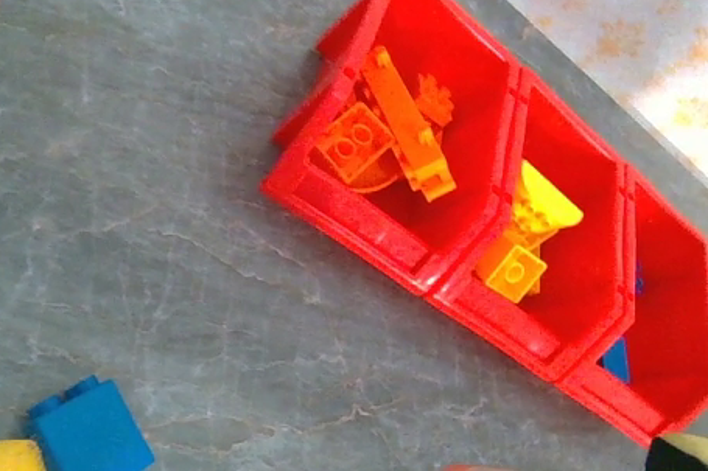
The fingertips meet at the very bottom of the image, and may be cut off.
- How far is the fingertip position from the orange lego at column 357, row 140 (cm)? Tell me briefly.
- My estimate: 27.6 centimetres.
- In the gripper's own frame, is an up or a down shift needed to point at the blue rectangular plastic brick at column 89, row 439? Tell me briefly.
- You'd move down.
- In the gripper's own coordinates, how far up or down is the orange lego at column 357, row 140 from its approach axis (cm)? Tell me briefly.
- Move the gripper 2.9 centimetres down.
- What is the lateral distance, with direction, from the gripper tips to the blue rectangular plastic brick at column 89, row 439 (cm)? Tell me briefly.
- It's 9.7 centimetres left.
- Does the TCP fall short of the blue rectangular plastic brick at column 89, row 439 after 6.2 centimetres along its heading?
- Yep
